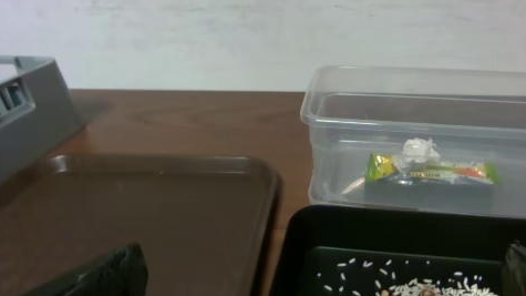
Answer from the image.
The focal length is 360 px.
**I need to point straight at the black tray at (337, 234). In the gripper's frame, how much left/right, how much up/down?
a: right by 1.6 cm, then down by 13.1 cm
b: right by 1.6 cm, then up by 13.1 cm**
a

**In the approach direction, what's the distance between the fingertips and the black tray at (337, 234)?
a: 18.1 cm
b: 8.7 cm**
a

